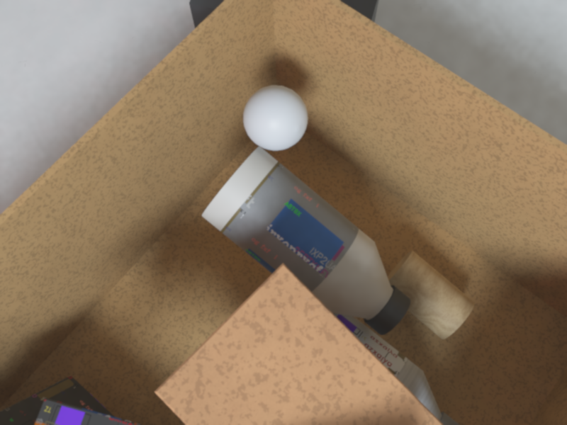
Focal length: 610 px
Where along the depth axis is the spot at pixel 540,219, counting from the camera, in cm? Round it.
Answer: 37cm
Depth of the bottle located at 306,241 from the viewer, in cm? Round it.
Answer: 36cm
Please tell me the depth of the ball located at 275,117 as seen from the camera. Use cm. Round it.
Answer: 36cm
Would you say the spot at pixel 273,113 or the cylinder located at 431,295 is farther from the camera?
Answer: the cylinder located at 431,295
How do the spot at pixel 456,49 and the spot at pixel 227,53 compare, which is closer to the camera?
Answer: the spot at pixel 227,53
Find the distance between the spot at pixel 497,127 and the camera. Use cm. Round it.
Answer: 33cm
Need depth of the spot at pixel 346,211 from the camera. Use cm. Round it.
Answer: 48cm
